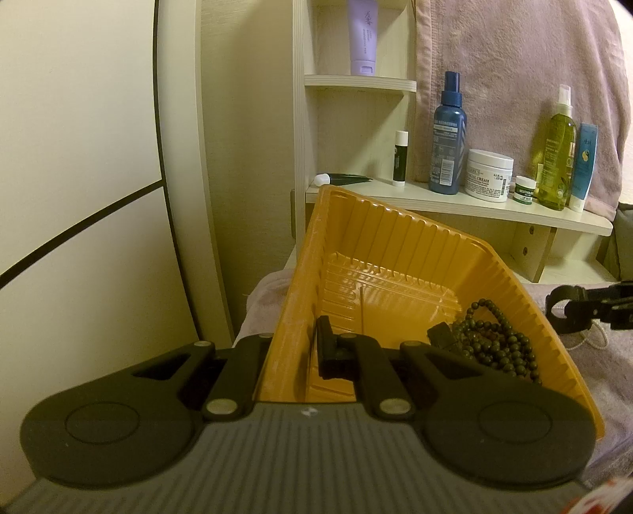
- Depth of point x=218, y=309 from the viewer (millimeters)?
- Roughly 505 mm.
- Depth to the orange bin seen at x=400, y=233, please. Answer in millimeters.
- Roughly 289 mm.
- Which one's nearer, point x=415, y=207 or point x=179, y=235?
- Point x=415, y=207.
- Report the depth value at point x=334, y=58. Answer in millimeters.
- Roughly 322 mm.
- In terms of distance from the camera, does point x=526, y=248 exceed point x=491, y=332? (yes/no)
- Yes.
